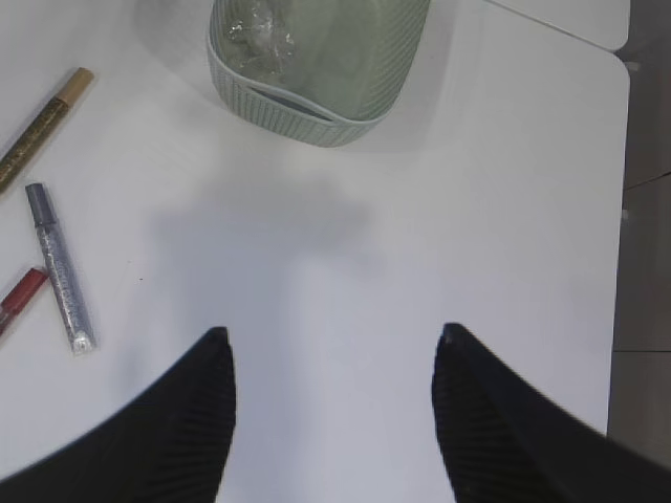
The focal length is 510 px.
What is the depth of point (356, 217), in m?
0.458
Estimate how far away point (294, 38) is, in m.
0.438
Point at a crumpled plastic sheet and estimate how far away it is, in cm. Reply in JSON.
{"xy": [257, 31], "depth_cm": 42.5}
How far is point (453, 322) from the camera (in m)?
0.459
